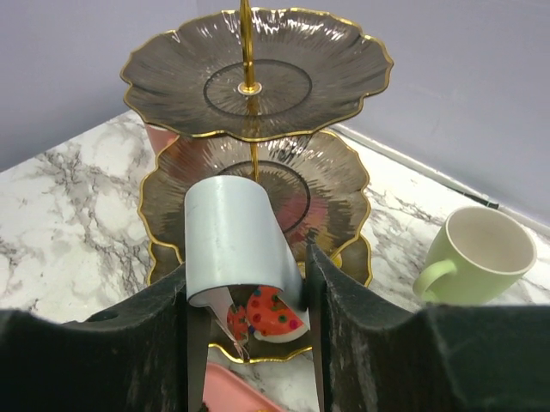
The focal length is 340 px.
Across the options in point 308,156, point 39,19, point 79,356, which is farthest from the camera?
point 39,19

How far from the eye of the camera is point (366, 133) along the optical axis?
58.9cm

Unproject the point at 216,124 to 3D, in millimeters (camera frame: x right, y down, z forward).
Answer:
(-34, -46, 186)

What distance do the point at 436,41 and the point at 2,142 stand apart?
65.9 cm

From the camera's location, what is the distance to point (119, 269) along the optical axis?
15.81 inches

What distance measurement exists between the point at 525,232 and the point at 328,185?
195mm

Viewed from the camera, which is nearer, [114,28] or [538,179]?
[538,179]

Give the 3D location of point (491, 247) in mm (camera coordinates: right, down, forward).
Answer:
(222, 41, 346)

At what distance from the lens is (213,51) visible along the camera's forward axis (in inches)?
9.99

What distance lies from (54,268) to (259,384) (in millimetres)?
280

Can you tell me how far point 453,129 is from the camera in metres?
0.486

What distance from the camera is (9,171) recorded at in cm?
50.8

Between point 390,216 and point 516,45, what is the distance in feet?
0.807

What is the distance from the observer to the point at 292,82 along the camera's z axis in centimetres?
23.5

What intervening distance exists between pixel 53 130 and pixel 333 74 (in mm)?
551

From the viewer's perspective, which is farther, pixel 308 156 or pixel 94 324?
pixel 308 156

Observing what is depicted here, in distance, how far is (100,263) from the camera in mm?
405

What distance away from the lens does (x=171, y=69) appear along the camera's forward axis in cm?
23.2

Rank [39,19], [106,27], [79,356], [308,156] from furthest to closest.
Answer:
[106,27], [39,19], [308,156], [79,356]

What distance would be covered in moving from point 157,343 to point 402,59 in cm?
51.5

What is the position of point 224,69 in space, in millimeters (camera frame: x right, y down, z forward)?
(-39, -102, 247)

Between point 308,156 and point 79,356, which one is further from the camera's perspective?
point 308,156

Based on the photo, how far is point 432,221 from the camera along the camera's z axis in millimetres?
460
